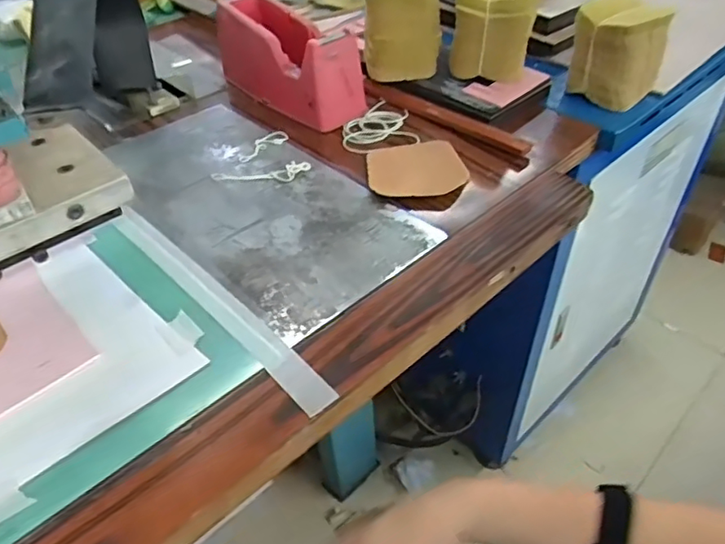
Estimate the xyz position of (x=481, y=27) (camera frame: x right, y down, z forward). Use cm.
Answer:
(12.4, -25.4, 60.6)

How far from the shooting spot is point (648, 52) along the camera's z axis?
2.056 ft

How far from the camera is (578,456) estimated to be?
1.370m

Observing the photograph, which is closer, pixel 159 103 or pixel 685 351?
pixel 159 103

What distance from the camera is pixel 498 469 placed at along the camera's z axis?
1.151 m

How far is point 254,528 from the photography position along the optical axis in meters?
1.048

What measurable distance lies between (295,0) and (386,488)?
91.2 cm

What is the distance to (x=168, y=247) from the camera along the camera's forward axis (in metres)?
0.495

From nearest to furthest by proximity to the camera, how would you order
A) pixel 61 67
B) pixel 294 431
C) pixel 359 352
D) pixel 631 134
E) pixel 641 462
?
pixel 294 431, pixel 359 352, pixel 61 67, pixel 631 134, pixel 641 462

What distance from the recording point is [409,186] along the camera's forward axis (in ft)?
1.791

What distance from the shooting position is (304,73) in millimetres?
606

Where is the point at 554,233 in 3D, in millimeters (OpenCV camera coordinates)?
(171, -34, 515)

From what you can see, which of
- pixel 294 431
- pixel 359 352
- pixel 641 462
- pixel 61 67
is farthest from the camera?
pixel 641 462

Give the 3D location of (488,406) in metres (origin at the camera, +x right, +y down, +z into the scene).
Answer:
(0.224, 0.238, 1.024)

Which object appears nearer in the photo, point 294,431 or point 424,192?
point 294,431

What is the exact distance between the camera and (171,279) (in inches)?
18.35

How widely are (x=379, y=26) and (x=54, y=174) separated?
38.0cm

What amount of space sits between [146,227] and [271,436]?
0.246m

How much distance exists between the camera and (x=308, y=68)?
60.1 centimetres

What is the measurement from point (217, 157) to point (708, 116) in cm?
78.9

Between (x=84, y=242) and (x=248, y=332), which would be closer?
(x=248, y=332)

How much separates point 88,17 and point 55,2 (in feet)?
0.150

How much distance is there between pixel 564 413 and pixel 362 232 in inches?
41.35
